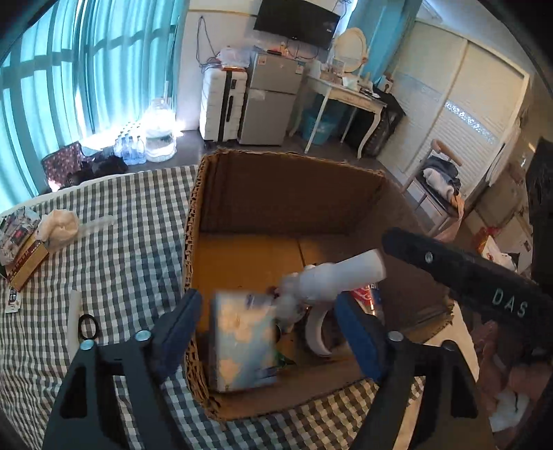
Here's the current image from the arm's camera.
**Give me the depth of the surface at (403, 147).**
It's 71in away.

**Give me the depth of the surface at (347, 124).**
It's 78in away.

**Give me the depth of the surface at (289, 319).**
It's 9in away.

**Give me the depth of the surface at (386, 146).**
It's 79in away.

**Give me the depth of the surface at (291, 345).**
It's 9in away.

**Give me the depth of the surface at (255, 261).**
It's 12in away.

